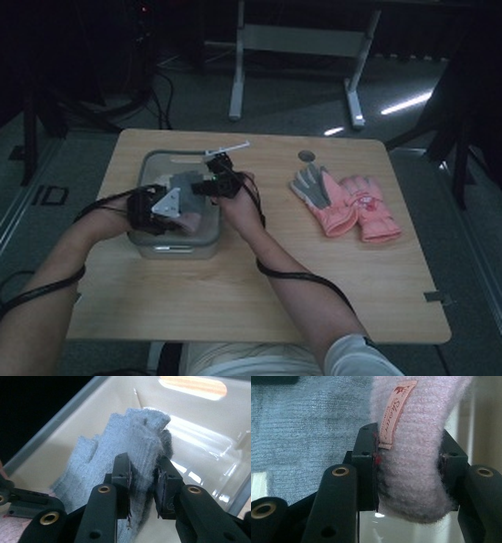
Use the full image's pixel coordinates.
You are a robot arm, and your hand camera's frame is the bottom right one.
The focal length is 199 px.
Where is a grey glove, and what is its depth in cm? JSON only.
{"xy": [280, 416], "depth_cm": 10.9}
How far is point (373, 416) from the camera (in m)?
0.109
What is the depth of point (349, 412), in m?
0.114
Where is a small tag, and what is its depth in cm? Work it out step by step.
Location: (396, 414)
Edge pixels: (380, 447), (407, 380)
Size in pixels = sqrt((407 - 380)^2 + (447 - 380)^2) = 72 px
True size ≈ 3.3 cm
Distance from the camera = focal length * true size / size in pixels = 199 * 3.3 / 72 = 9.1 cm
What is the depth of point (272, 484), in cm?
10.8
